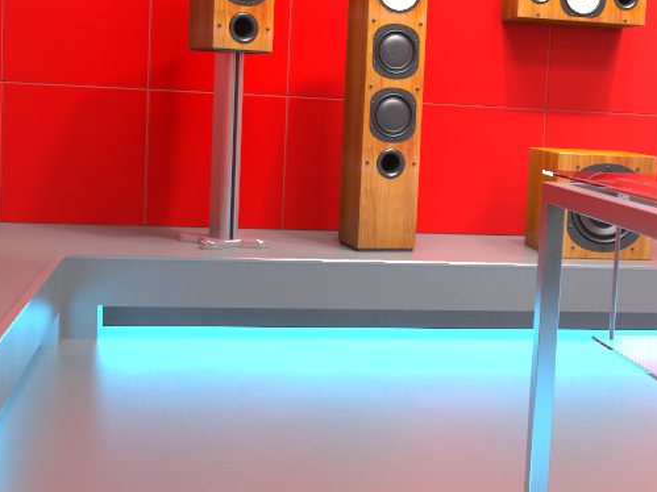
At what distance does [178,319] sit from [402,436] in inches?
52.4

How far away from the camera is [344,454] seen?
2.54 m

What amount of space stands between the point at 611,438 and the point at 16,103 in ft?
8.33

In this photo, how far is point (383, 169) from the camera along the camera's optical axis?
13.5 ft

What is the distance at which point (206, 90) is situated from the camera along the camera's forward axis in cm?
432

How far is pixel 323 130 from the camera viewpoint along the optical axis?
438cm

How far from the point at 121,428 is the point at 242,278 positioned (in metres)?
1.01

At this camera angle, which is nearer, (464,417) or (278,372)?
(464,417)

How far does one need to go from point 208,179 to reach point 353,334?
0.95 metres

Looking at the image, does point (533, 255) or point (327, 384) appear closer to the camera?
point (327, 384)

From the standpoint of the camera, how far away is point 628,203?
119cm

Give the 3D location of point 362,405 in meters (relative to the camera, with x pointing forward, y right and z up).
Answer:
(2.93, 0.09, -0.40)

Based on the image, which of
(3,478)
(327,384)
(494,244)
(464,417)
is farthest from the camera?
(494,244)

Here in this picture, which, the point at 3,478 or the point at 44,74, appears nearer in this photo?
the point at 3,478

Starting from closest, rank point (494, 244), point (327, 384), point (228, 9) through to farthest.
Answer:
1. point (327, 384)
2. point (228, 9)
3. point (494, 244)

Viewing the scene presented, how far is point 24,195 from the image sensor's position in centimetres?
430

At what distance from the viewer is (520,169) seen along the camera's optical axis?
449cm

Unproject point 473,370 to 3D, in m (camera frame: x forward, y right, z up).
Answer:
(3.34, 0.42, -0.36)

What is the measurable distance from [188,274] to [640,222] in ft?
8.50

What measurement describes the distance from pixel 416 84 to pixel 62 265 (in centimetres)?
126

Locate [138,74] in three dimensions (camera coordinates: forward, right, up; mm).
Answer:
(4286, -678, 620)

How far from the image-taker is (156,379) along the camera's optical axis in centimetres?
314

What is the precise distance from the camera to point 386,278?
368 cm
